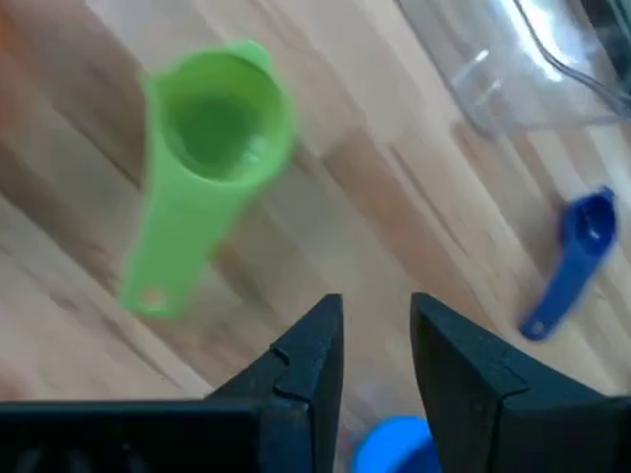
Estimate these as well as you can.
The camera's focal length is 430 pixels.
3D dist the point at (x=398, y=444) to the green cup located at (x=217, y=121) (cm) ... 20.9
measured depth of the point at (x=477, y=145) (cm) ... 30.5
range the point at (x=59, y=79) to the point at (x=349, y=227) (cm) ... 16.9
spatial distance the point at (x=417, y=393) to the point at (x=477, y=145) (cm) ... 18.2
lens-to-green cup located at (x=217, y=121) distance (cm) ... 23.2
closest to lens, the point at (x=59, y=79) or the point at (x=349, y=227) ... point at (x=59, y=79)
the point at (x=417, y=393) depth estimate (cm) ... 29.0
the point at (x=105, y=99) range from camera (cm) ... 21.6
